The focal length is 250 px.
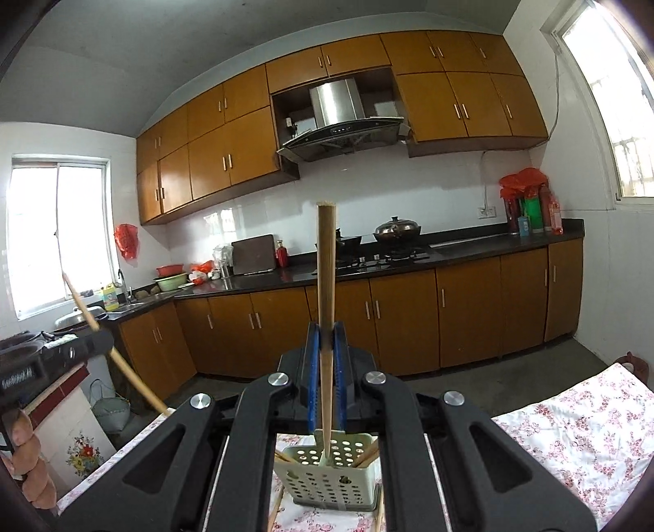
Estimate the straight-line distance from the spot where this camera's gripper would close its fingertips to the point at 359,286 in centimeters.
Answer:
130.5

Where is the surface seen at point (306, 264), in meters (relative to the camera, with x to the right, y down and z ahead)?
(-0.153, -0.007, 1.937)

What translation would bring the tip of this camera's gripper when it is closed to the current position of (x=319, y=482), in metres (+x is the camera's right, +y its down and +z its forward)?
(-0.010, 0.240, 0.105)

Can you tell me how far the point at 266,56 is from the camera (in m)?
1.520

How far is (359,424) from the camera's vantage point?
0.215 ft

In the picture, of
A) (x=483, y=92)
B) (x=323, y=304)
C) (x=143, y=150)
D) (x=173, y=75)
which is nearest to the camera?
(x=323, y=304)

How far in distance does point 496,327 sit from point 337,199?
1471 millimetres

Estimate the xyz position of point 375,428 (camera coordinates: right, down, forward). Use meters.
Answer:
(0.015, 0.050, 0.066)

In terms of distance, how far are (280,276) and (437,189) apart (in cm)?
134.6

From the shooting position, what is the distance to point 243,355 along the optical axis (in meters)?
1.683

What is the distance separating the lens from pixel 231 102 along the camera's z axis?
5.242ft

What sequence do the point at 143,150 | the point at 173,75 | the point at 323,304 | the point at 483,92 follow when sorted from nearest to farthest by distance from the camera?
the point at 323,304, the point at 483,92, the point at 173,75, the point at 143,150

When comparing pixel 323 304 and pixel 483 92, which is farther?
pixel 483 92

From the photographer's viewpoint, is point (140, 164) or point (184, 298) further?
point (140, 164)

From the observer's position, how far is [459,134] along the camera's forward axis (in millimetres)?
1314

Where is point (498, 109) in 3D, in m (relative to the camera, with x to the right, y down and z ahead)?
(1.198, -1.084, 1.195)

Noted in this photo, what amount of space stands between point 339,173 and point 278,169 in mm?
519

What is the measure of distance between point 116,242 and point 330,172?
6.622 feet

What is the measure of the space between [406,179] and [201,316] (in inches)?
73.66

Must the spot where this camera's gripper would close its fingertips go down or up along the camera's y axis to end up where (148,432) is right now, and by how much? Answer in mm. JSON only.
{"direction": "down", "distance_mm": 385}

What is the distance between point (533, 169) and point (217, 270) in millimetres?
2883

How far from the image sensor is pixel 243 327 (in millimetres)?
1633

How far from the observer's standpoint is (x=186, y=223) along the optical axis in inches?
91.15

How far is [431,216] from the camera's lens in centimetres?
178.8

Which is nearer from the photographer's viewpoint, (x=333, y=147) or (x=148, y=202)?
(x=333, y=147)

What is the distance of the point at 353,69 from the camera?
1.378 metres

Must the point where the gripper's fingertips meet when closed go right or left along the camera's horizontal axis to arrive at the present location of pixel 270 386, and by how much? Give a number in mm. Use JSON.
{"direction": "left", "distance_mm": 19}
